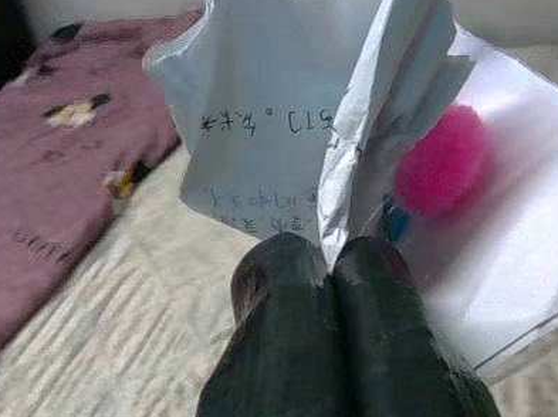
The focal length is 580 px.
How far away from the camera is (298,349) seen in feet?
0.208

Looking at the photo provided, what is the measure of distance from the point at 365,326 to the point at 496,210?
5.3cm

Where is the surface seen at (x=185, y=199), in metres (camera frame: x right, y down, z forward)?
(-0.021, -0.002, 0.127)

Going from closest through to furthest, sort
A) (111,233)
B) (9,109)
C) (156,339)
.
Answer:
(156,339), (111,233), (9,109)

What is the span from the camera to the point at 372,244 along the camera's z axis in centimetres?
9.7

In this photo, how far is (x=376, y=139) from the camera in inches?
4.44

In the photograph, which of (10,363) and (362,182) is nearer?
(362,182)

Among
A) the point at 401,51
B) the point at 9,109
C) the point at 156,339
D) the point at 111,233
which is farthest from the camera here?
the point at 9,109

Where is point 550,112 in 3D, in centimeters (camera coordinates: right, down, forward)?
(5.2, -1.8, 11.1)

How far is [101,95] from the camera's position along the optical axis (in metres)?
1.137

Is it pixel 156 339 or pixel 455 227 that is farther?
pixel 156 339

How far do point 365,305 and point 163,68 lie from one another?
63 millimetres

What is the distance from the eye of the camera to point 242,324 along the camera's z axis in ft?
0.237

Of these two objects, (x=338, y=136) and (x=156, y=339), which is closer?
(x=338, y=136)

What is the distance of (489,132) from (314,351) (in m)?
0.075

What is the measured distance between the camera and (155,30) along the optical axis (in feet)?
4.152

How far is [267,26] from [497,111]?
0.165ft

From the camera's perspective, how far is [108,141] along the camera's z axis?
97.3 centimetres

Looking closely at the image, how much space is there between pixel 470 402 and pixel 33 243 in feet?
2.584

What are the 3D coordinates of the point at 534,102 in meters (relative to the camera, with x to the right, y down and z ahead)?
(0.050, -0.021, 0.114)

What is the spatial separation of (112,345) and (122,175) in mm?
334

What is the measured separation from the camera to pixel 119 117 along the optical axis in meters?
1.044

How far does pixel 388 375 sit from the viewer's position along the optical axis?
6.3 cm
